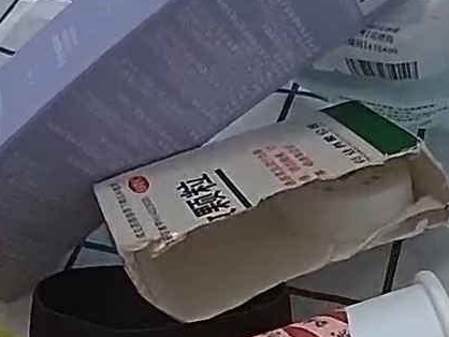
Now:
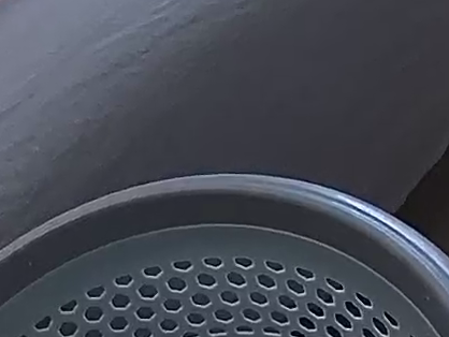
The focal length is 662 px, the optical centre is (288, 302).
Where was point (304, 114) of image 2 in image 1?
out of view
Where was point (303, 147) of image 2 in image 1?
out of view
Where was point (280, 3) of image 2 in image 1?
out of view
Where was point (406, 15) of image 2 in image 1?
out of view
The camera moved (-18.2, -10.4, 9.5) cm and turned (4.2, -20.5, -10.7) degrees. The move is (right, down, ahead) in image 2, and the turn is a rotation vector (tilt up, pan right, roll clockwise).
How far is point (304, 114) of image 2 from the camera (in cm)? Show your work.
Same point in image 1: out of view, so can't triangulate
Depth by eye ≈ 43.0 cm
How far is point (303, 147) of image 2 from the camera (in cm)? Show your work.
Same point in image 1: out of view, so can't triangulate
Depth by eye ≈ 44.1 cm
